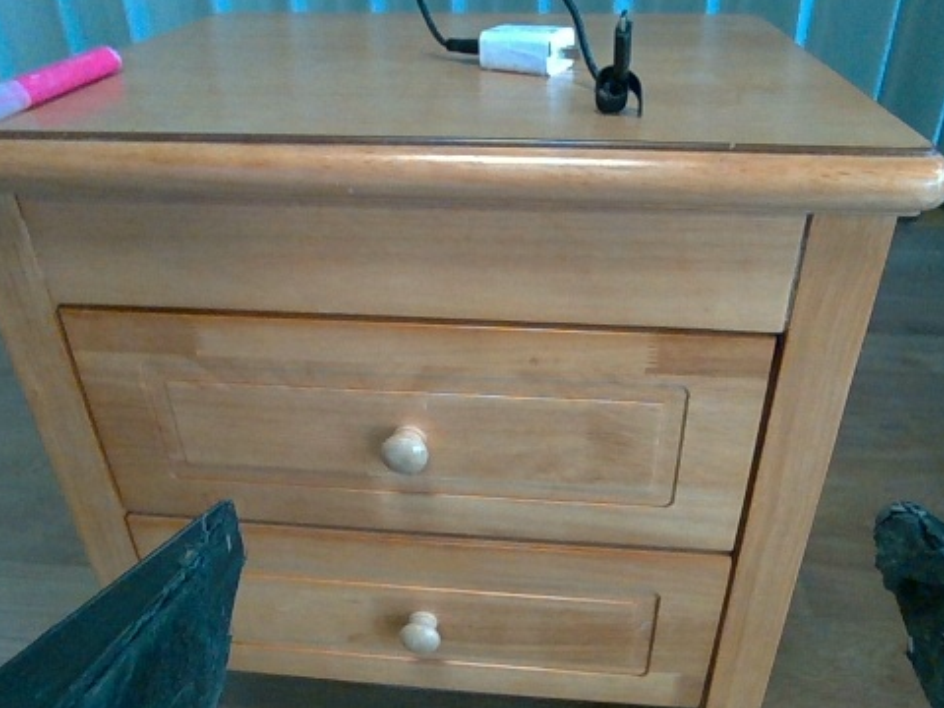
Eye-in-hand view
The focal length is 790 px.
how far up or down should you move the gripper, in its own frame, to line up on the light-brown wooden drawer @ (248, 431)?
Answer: Go 196 millimetres down.
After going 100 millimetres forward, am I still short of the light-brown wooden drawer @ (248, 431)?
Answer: Yes.
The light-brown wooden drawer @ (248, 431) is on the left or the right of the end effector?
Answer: Going by the photo, left.
